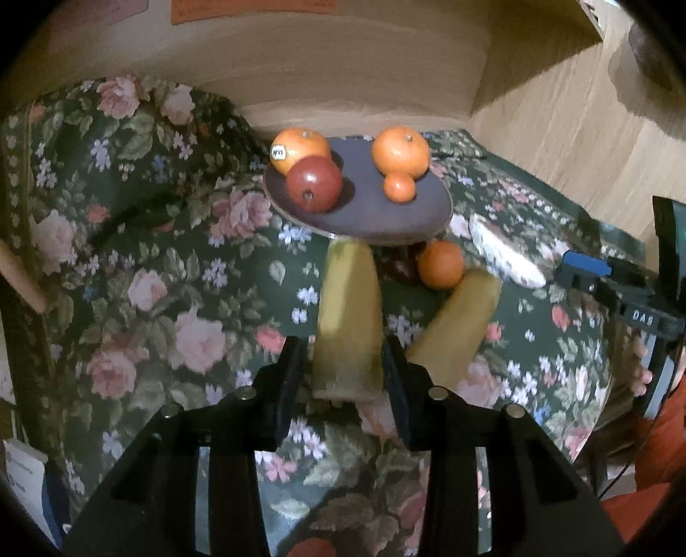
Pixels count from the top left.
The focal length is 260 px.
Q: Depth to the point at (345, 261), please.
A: About 165 millimeters
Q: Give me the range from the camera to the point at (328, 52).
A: About 259 millimeters
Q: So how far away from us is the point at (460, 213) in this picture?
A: About 276 millimeters
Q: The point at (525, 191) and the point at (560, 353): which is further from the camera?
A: The point at (525, 191)
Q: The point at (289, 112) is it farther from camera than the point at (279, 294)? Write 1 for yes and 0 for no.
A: 1
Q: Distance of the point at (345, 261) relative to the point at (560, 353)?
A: About 198 millimeters
